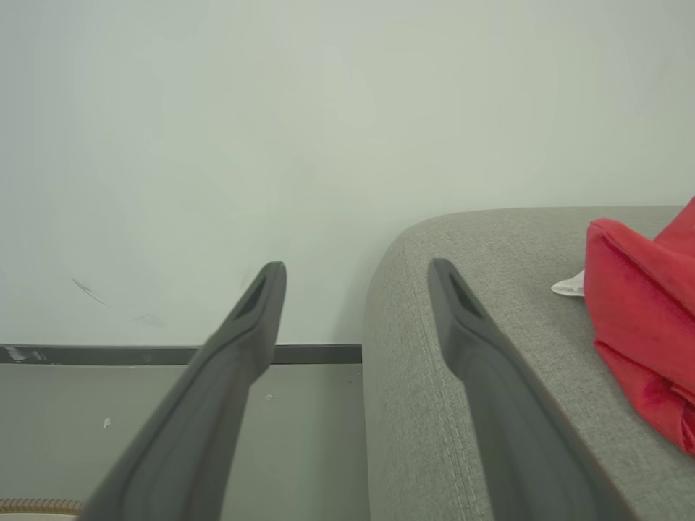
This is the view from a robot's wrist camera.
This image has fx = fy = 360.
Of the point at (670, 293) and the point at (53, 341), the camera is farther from the point at (53, 341).
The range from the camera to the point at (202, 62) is 37.0 cm.
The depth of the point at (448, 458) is 19.4 cm.
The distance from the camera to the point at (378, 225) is 48.9 cm.
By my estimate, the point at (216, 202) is 46.7 cm from the camera.
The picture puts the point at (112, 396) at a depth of 58.1 cm.
